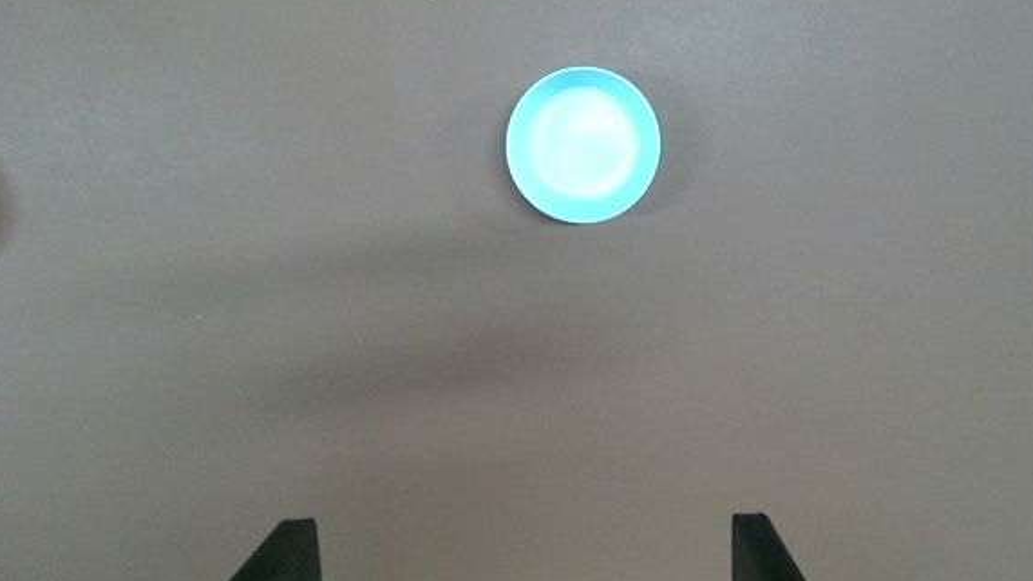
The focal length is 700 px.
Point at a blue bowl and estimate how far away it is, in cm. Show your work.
Pixel: (585, 145)
Opposite edges: (505, 145), (661, 145)
Size in the image = 661 − 505 = 156 px
Real size ≈ 12.5 cm
Depth = focal length × real size ÷ size in the image = 700 × 12.5 ÷ 156 = 56.1 cm
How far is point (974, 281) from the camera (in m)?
0.604
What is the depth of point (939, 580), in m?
0.659
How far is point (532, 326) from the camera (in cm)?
61.9
